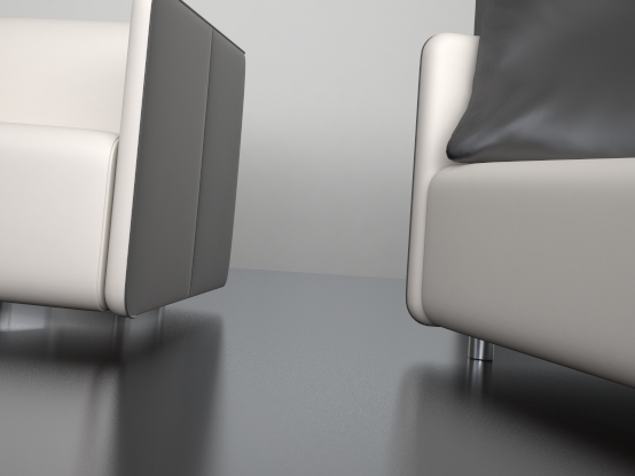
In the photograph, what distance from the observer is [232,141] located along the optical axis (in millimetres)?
2511

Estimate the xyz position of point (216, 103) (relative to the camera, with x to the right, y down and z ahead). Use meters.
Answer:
(-0.23, -0.31, 2.30)

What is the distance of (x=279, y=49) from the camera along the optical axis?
13.4ft

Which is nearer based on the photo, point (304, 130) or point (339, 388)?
point (339, 388)

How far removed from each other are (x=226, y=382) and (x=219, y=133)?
926 millimetres

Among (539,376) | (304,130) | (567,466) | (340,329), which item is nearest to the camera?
(567,466)

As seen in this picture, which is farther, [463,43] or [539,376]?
[463,43]

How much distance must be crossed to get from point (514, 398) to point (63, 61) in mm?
1383

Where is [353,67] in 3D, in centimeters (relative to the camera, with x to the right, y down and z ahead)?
(15, -71, 418)

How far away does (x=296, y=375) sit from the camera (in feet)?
5.52

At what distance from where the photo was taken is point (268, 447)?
1186mm

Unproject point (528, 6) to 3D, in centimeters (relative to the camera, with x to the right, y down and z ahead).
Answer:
(43, -47, 205)

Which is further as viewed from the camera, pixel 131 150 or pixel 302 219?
pixel 302 219

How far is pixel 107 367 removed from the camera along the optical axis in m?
1.60

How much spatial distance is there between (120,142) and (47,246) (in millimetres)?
225

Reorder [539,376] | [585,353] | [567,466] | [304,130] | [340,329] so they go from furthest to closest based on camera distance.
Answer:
1. [304,130]
2. [340,329]
3. [539,376]
4. [585,353]
5. [567,466]

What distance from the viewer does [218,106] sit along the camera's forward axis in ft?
7.64

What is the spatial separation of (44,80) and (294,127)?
1.80 meters

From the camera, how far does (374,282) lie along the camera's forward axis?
392cm

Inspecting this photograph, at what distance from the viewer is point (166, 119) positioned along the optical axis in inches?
75.1

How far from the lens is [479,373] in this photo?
1887 millimetres

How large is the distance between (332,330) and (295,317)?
8.9 inches

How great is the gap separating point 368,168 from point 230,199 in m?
1.73
